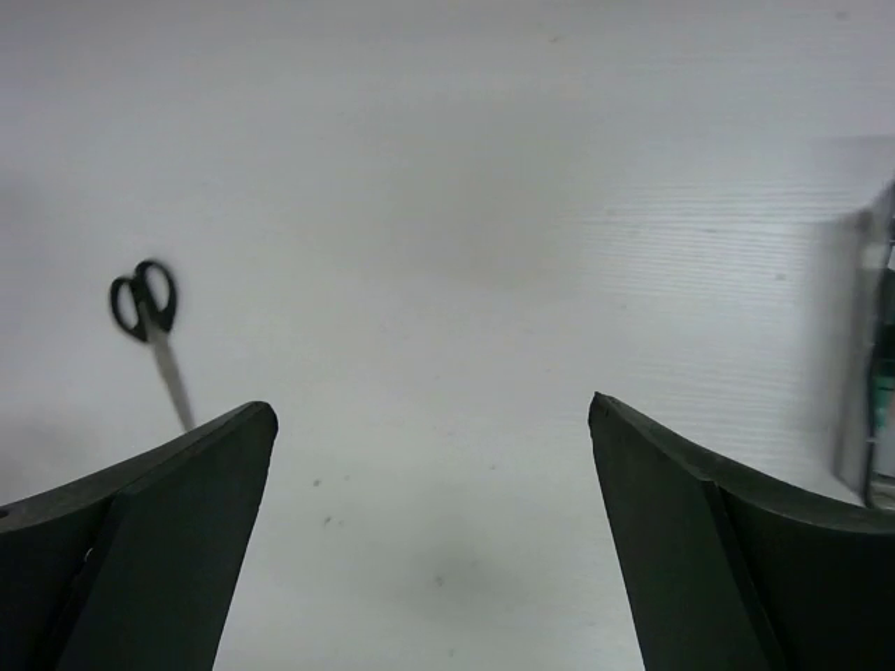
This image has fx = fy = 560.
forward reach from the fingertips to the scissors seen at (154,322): 21.1 cm.
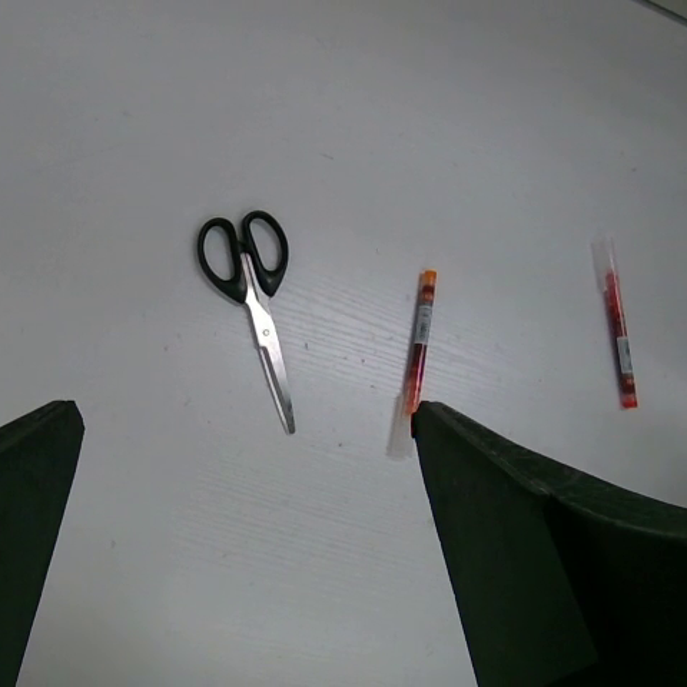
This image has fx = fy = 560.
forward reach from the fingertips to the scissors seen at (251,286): 19.8 cm.
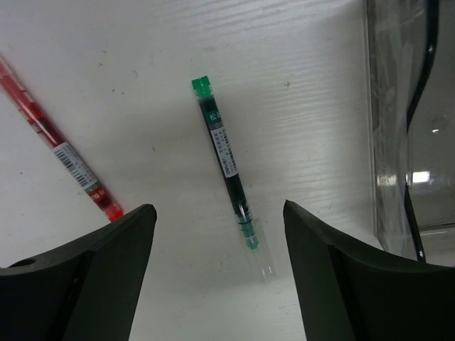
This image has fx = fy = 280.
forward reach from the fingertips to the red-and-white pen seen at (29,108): 5.3 cm.
